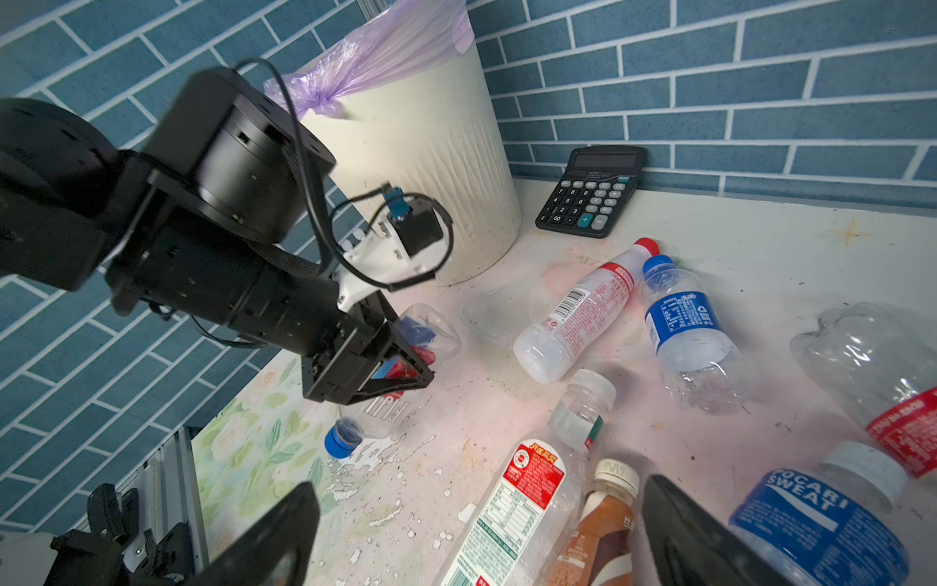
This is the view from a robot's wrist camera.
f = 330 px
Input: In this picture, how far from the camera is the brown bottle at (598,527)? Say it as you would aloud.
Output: Twenty-three centimetres
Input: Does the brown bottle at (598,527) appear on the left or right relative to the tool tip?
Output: Right
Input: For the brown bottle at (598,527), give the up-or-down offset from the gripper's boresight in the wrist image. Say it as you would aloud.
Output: Down by fifteen centimetres
